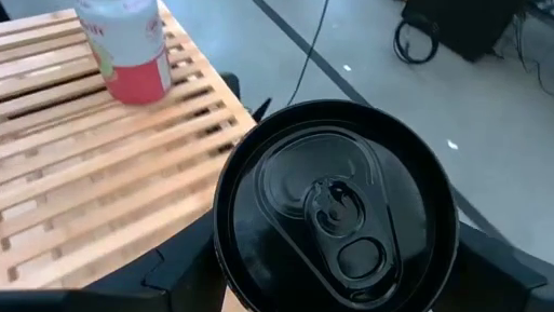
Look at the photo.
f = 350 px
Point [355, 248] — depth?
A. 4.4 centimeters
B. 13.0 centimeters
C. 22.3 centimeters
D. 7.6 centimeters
D
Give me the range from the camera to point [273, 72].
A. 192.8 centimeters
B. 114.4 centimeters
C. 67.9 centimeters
A
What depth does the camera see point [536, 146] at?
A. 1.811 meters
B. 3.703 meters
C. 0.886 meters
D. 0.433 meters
A
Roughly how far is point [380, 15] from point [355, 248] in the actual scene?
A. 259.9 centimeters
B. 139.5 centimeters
A
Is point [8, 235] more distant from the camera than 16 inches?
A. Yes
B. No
B
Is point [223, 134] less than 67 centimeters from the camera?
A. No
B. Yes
B
